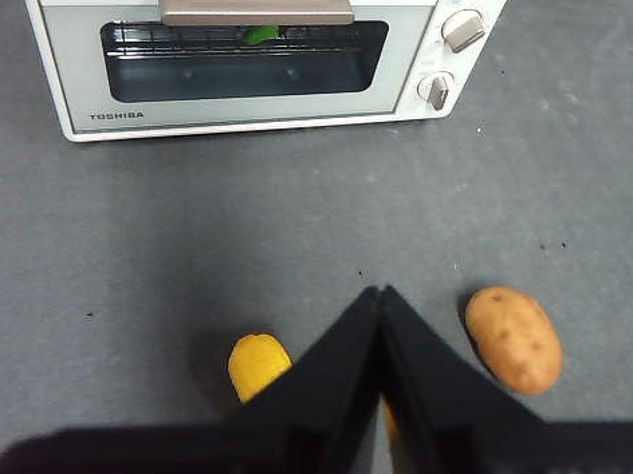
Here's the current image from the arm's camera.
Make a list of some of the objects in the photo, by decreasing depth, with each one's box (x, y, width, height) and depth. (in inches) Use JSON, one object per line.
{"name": "green vegetable", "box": [243, 25, 36, 21], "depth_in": 20.1}
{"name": "brown potato", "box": [465, 287, 97, 108], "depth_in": 18.9}
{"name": "yellow vegetable", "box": [228, 333, 63, 70], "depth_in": 17.1}

